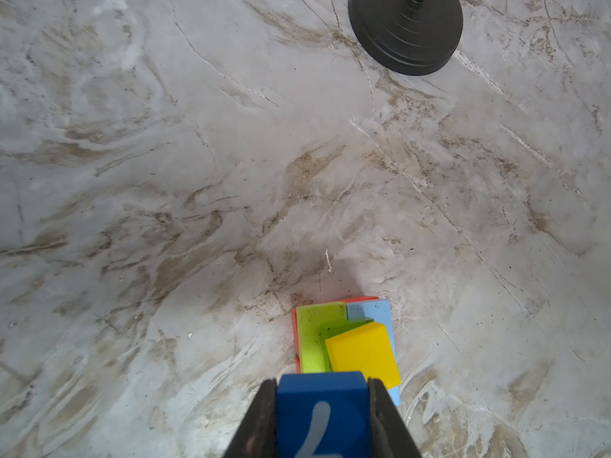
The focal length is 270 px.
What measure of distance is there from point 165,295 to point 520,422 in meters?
0.300

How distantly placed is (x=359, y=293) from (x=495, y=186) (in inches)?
6.65

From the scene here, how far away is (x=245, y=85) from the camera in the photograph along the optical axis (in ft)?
0.776

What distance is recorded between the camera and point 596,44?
0.309 meters

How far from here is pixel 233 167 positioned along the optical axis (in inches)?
8.71

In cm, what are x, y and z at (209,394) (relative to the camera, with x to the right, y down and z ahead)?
(-6.5, 10.6, 18.8)

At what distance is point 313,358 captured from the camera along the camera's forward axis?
6.21 inches

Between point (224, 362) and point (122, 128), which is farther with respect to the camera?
point (122, 128)

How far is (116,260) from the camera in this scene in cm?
19.8

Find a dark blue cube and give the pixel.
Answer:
[322, 421]

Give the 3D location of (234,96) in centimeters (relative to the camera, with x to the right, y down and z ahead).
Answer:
(-5.7, -10.0, 23.3)

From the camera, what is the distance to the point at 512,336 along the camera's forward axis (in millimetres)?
224

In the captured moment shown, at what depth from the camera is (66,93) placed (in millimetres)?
216

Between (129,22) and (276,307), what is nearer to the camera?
(276,307)

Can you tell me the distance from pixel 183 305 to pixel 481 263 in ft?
0.813

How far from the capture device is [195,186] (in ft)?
0.704

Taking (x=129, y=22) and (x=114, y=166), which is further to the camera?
(x=129, y=22)

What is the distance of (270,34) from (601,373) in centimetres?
41.9
